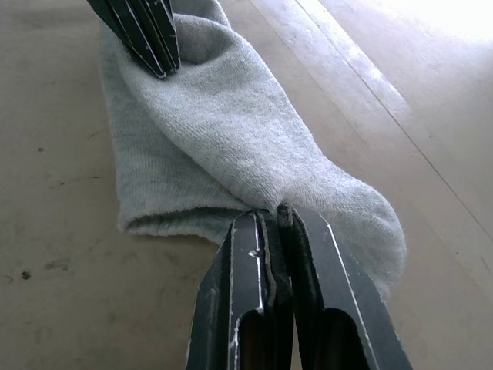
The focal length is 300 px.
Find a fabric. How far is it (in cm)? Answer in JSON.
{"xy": [212, 142], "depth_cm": 10.4}
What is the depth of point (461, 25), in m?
0.277
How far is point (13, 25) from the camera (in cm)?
15.3
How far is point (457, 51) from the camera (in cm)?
25.8
